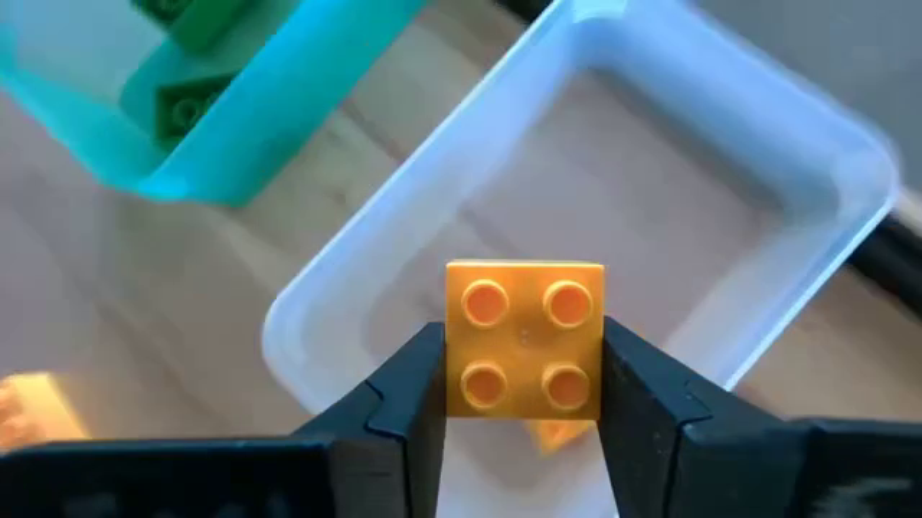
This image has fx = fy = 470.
Does dragging the small yellow block located at <39, 419> leftward take it away from the middle of the image? yes
Cropping steadily from the left border, which object starts losing pixels first: the orange block located at <526, 307> or the green block located at <188, 98>? the green block
If the small yellow block located at <39, 419> swapped spots with whatever lies at the centre of the frame, would the small yellow block located at <39, 419> head right or left? right
From the camera's view, which side of the green block located at <188, 98> faces away from the orange block located at <526, 307>, left or right, so a sideways reach there won't hit the orange block located at <526, 307>? left
Scanning this photo from top to bottom, which do you reach first, the small yellow block located at <39, 419> or the green block located at <188, 98>? the green block
Which has less clearance from the photo's top edge, the orange block located at <526, 307> or the green block located at <188, 98>? the green block
